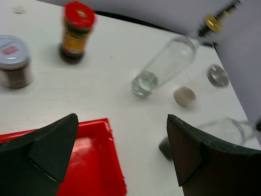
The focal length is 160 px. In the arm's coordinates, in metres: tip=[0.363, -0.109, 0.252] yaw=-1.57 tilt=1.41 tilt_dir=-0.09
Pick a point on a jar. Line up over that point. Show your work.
Jar: pixel (75, 32)
Where the gripper would land: (74, 155)
Offset right in the picture ≈ -0.055 m
Offset up in the picture ≈ 0.220 m
Picture right, in the arm's axes = (cos(yaw), sin(yaw)) = (cos(-1.57), sin(-1.57)) = (0.001, -1.000)
Picture up, in the arm's axes = (-sin(yaw), cos(yaw)) = (1.000, 0.001)
Move = offset right * picture right + offset up * picture up = -0.055 * (0.001, -1.000) + 0.220 * (1.000, 0.001) = (0.220, 0.055) m
Target = tip + move = (0.363, -0.109) + (0.220, 0.055) = (0.583, -0.054) m
Distance to move = sqrt(0.220^2 + 0.055^2) = 0.227 m
Already lined up (within 0.02 m)? 0.227 >= 0.02, so no
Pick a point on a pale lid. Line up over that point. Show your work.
Pale lid: pixel (12, 61)
Where the gripper would land: (74, 155)
Offset right in the picture ≈ -0.141 m
Offset up in the picture ≈ 0.127 m
Picture right, in the arm's axes = (cos(yaw), sin(yaw)) = (cos(-1.57), sin(-1.57)) = (0.001, -1.000)
Picture up, in the arm's axes = (-sin(yaw), cos(yaw)) = (1.000, 0.001)
Move = offset right * picture right + offset up * picture up = -0.141 * (0.001, -1.000) + 0.127 * (1.000, 0.001) = (0.127, 0.141) m
Target = tip + move = (0.363, -0.109) + (0.127, 0.141) = (0.490, 0.032) m
Distance to move = sqrt(0.127^2 + 0.141^2) = 0.190 m
Already lined up (within 0.02 m)? 0.190 >= 0.02, so no
